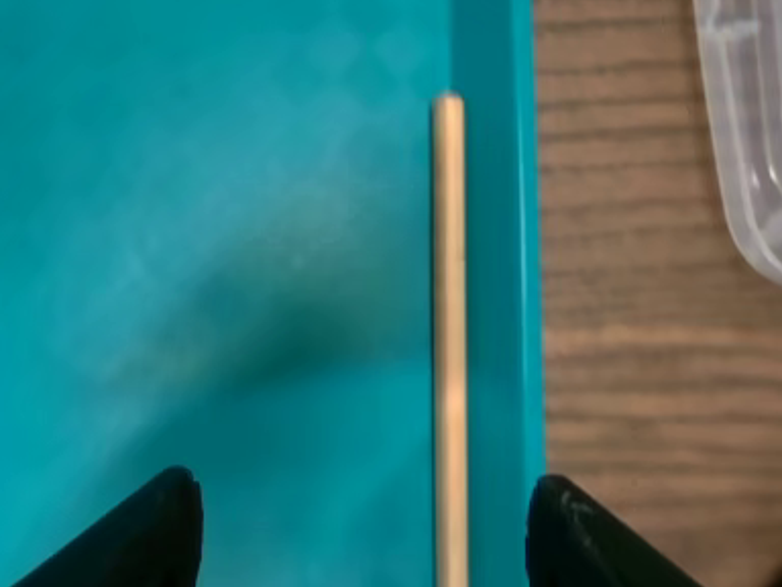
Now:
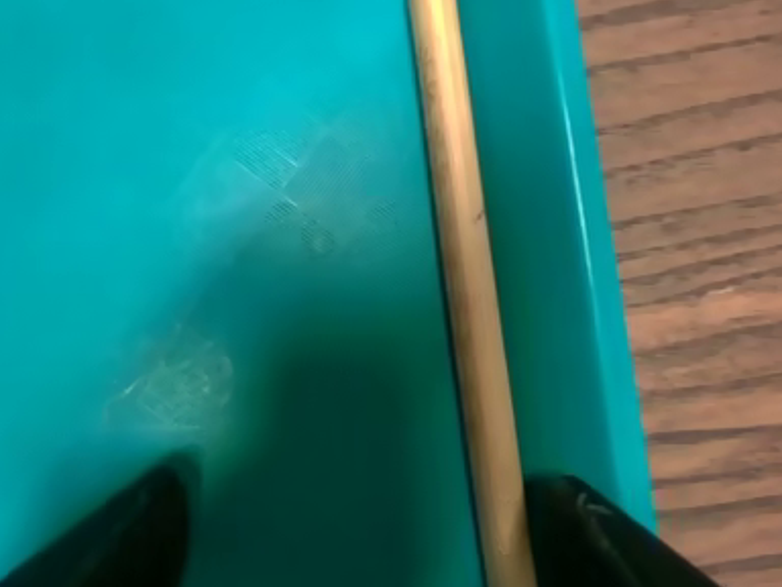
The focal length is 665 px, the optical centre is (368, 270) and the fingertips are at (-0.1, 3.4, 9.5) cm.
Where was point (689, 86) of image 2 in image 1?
[610, 188]
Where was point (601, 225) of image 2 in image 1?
[536, 268]
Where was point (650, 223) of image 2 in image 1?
[574, 276]
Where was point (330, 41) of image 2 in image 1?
[376, 127]
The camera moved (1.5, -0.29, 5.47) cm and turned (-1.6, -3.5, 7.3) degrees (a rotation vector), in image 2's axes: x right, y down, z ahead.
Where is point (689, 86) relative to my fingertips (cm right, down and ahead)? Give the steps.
In image 1: (610, 188)
Lens distortion: small
With the camera's turn undone = (610, 188) rotated by (1.6, 3.5, -7.3) degrees = (644, 133)
Shift in y = 133 - 86 = 47 px
Pixels from centre = 133 - 270 = -137 px
Depth = (focal length * move down - pixels from centre * move ahead) / shift = (665 * (-0.29) - (-137) * 5.47) / 47 = (-192.85 - (-749.39)) / 47 = 556.54 / 47 = 11.8 cm
Right of the camera = (x - centre x) * depth / focal length = (689 - 368) * 11.8 / 665 = 5.7 cm
Down from the camera = (y - centre y) * depth / focal length = (86 - 270) * 11.8 / 665 = -3.3 cm
Offset = (right, down, depth) - fingertips = (5.7, -3.3, 11.8) - (-0.1, 3.4, 9.5) = (5.8, -6.7, 2.3) cm
Between the fingers? no
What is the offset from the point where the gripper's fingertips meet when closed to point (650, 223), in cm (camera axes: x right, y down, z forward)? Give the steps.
In image 1: (574, 276)
Lens distortion: small
With the camera's turn undone = (574, 276) rotated by (1.6, 3.5, -7.3) degrees = (617, 228)
Shift in x = 617 - 650 = -33 px
Pixels from centre = 617 - 368 = 249 px
Depth = (focal length * move right - pixels from centre * move ahead) / shift = (665 * 1.5 - 249 * 5.47) / (-33) = (997.5 - 1362.03) / (-33) = -364.53 / (-33) = 11.0 cm
Right of the camera = (x - centre x) * depth / focal length = (650 - 368) * 11.0 / 665 = 4.7 cm
Down from the camera = (y - centre y) * depth / focal length = (223 - 270) * 11.0 / 665 = -0.8 cm
Offset = (right, down, depth) - fingertips = (4.7, -0.8, 11.0) - (-0.1, 3.4, 9.5) = (4.8, -4.2, 1.5) cm
Between the fingers? no
